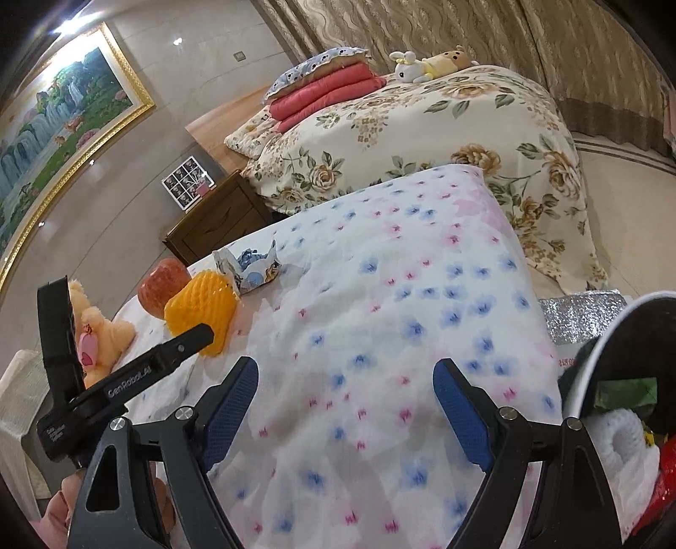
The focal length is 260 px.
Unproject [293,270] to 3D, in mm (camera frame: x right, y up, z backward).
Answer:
(-50, 19, -254)

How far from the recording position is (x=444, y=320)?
0.143m

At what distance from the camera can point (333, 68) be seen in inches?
35.48

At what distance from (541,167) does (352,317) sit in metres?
0.660

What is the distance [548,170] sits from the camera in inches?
17.86

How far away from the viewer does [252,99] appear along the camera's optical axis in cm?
139.4

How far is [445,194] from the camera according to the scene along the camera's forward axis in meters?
0.221

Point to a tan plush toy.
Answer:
[96, 334]

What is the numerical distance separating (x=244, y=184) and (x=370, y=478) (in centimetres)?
143.7

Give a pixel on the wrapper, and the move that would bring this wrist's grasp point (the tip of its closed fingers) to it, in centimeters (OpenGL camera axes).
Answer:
(249, 268), offset (-8.8, 5.6, -10.1)

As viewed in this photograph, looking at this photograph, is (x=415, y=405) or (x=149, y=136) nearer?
(x=415, y=405)

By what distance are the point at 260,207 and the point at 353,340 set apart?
1.363 meters

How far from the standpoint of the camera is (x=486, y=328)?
0.127 meters

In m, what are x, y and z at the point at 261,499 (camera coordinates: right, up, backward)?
(-0.049, -0.126, -0.113)

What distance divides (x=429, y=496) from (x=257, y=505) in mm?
101

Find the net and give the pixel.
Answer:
(200, 311)

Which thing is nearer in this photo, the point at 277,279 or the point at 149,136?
the point at 277,279

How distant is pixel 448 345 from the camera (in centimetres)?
13.2

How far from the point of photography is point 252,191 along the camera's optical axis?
129.4 cm

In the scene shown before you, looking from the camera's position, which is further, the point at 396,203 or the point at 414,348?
the point at 396,203
